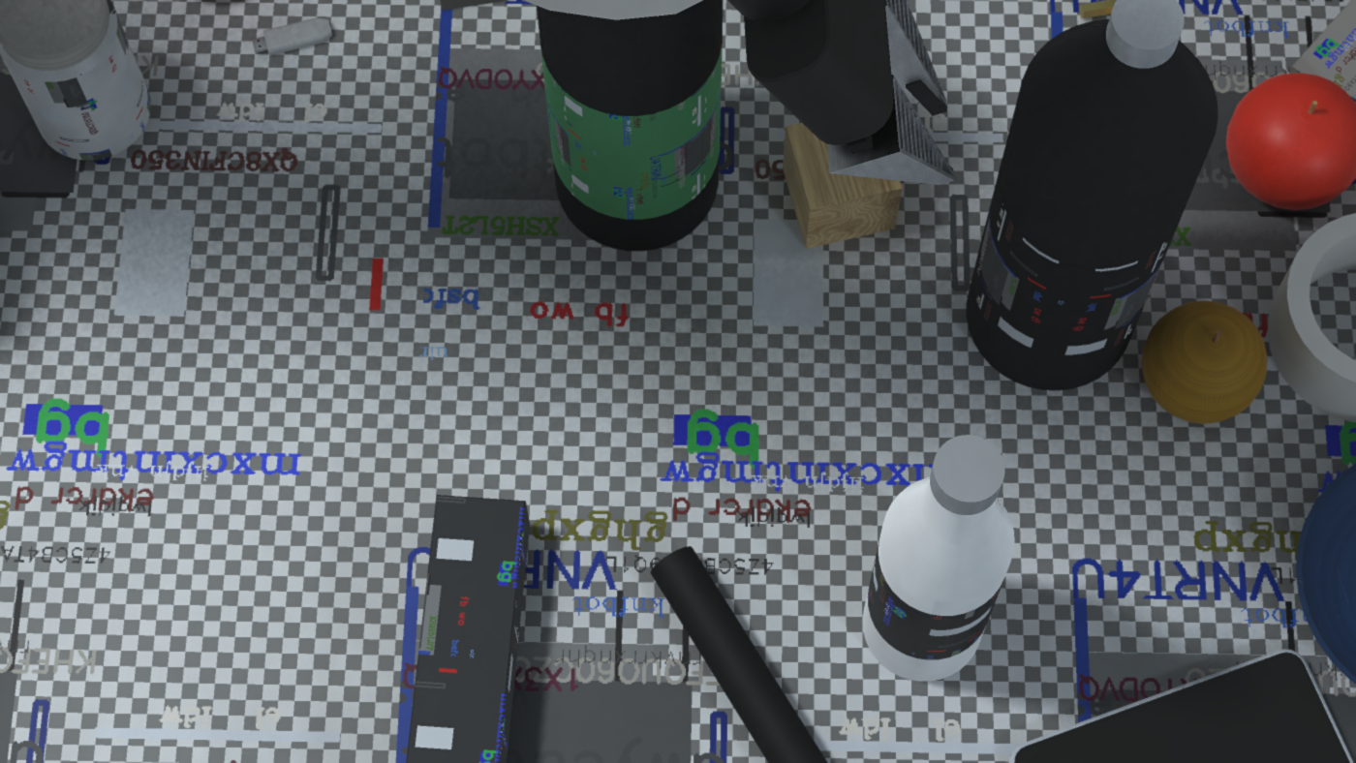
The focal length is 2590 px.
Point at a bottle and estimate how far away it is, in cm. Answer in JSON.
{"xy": [939, 564], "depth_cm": 113.9}
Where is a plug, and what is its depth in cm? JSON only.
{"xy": [293, 36], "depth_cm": 141.4}
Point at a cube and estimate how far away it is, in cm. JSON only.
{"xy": [834, 196], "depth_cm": 133.0}
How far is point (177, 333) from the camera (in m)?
1.356
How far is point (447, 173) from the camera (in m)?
1.390
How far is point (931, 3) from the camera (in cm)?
142.8
